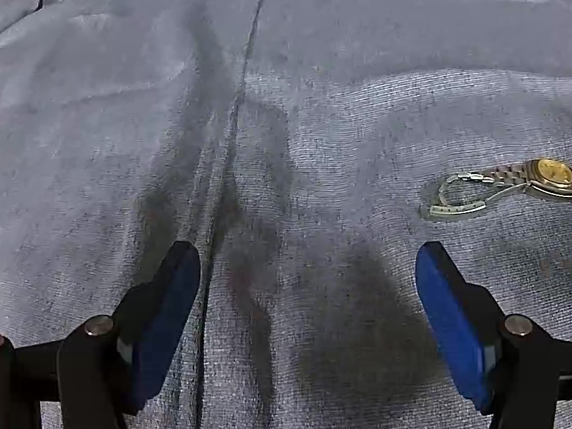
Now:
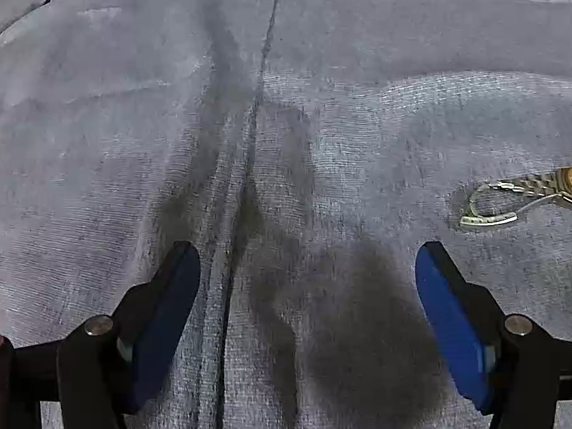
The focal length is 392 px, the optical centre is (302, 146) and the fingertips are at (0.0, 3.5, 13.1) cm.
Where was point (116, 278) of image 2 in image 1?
[104, 268]
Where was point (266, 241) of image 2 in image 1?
[245, 231]
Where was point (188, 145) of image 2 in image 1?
[173, 142]
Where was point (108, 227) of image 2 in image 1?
[98, 221]
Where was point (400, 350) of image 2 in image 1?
[371, 332]
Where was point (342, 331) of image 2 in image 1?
[315, 314]
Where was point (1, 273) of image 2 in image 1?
out of view
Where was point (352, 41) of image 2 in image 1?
[332, 43]
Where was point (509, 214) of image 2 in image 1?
[478, 202]
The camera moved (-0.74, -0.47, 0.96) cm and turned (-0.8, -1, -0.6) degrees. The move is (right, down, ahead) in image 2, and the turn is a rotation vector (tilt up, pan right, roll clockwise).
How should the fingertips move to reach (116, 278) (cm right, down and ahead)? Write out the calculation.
Match in image 1: (104, 268)
Lens distortion: large, but it has little effect on this depth
Corrected for the turn = (104, 268) rotated by (0.8, 1, 0.6) degrees = (112, 259)
Disparity in y = 259 - 278 = -19 px
Pixels from centre = 259 - 146 = 113 px
Depth = (focal length · move down - pixels from centre · move ahead) / disparity = (392 · (-0.47) - 113 · 0.96) / (-19) = (-184.24 - 108.48) / (-19) = -292.72 / (-19) = 15.4 cm
Right of the camera ≈ -8.3 cm
Down from the camera ≈ 5.9 cm
Offset = (right, down, depth) - fingertips = (-8.3, 5.9, 15.4) - (0.0, 3.5, 13.1) = (-8.3, 2.4, 2.3) cm
Between the fingers? no
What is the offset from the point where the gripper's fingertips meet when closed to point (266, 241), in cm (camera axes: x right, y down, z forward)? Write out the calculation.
Match in image 1: (245, 231)
Lens distortion: small
Corrected for the turn = (245, 231) rotated by (0.8, 1, 0.6) degrees = (251, 225)
Disparity in y = 225 - 241 = -16 px
Pixels from centre = 225 - 146 = 79 px
Depth = (focal length · move down - pixels from centre · move ahead) / disparity = (392 · (-0.47) - 79 · 0.96) / (-16) = (-184.24 - 75.84) / (-16) = -260.08 / (-16) = 16.3 cm
Right of the camera = (x - centre x) · depth / focal length = (266 - 302) · 16.3 / 392 = -1.5 cm
Down from the camera = (y - centre y) · depth / focal length = (241 - 146) · 16.3 / 392 = 4.0 cm
Offset = (right, down, depth) - fingertips = (-1.5, 4.0, 16.3) - (0.0, 3.5, 13.1) = (-1.5, 0.5, 3.2) cm
Between the fingers? no
